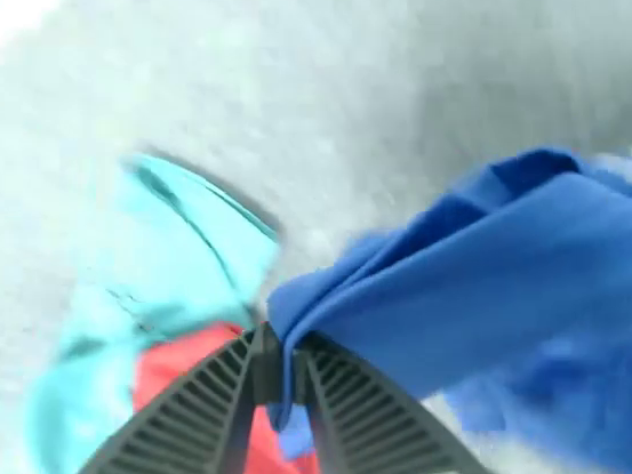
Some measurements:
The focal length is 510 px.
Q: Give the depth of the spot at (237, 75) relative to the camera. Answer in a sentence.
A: The distance from the camera to the spot at (237, 75) is 33.2 cm.
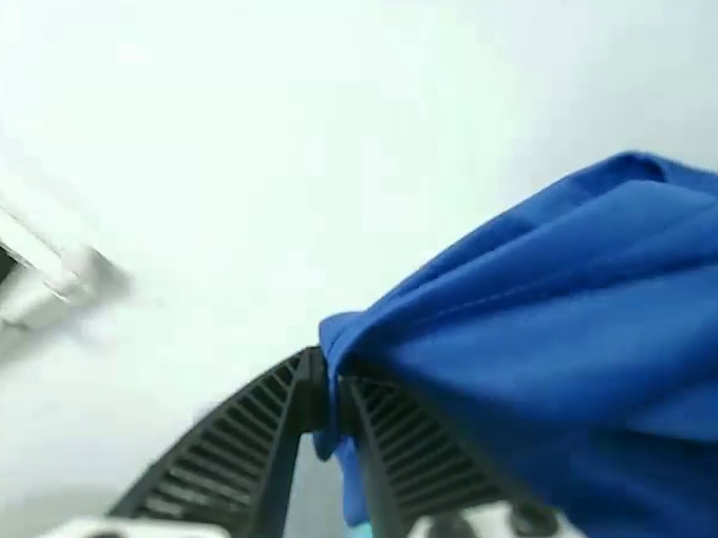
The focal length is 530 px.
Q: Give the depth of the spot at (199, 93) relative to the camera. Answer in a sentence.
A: The distance from the camera to the spot at (199, 93) is 52.0 cm.
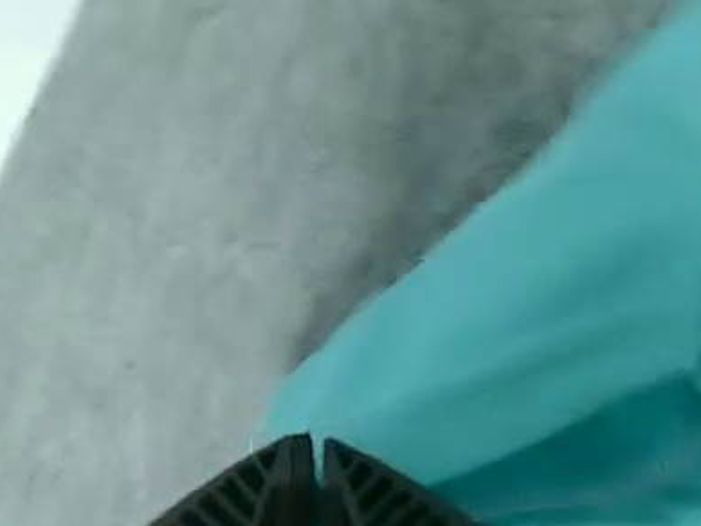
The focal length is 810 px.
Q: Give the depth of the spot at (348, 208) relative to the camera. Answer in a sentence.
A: The distance from the camera to the spot at (348, 208) is 26.7 cm.
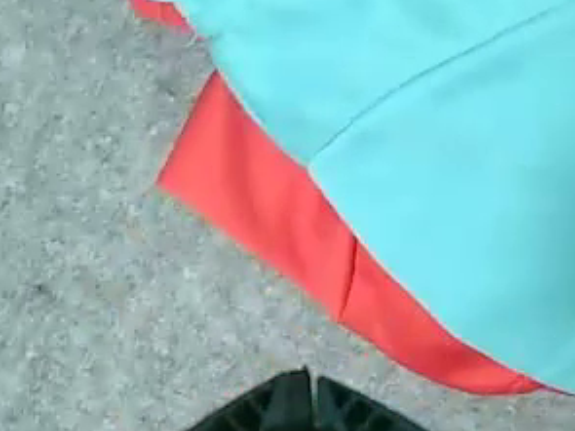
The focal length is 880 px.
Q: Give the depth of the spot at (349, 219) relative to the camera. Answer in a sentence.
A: The distance from the camera to the spot at (349, 219) is 23.4 cm.
